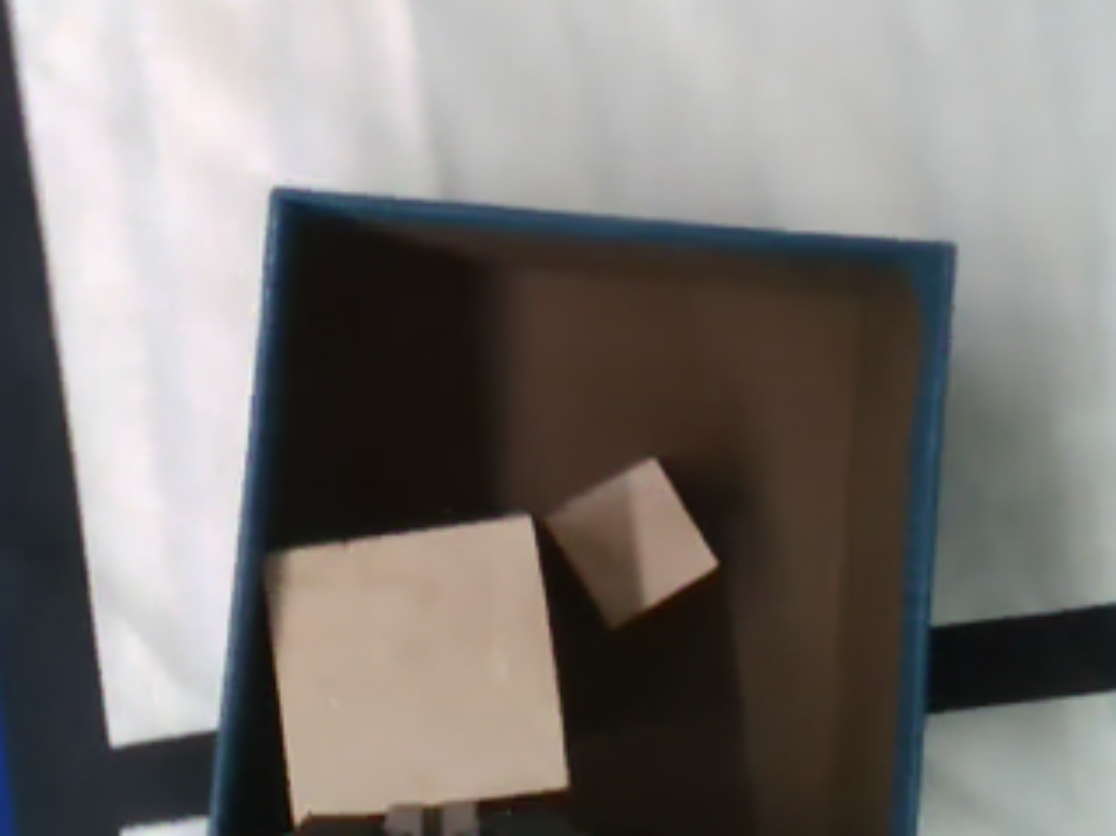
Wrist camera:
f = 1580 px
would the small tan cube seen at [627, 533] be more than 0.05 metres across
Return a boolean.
false
